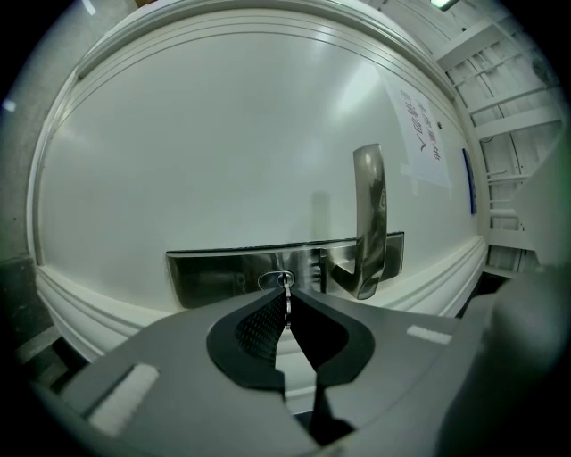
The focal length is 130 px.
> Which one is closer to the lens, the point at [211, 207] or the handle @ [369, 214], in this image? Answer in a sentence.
Of the handle @ [369, 214] and the point at [211, 207], the one nearer the lens is the handle @ [369, 214].
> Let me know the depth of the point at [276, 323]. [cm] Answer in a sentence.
The point at [276, 323] sits 8.4 centimetres from the camera.
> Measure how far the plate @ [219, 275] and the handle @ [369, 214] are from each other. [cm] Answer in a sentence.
As the crow flies, the plate @ [219, 275] to the handle @ [369, 214] is 14.6 centimetres.
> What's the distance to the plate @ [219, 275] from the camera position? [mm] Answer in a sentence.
The depth of the plate @ [219, 275] is 121 millimetres.
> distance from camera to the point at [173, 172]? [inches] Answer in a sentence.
The range from the camera to the point at [173, 172] is 4.6 inches.
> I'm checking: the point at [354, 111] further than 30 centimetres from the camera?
nope
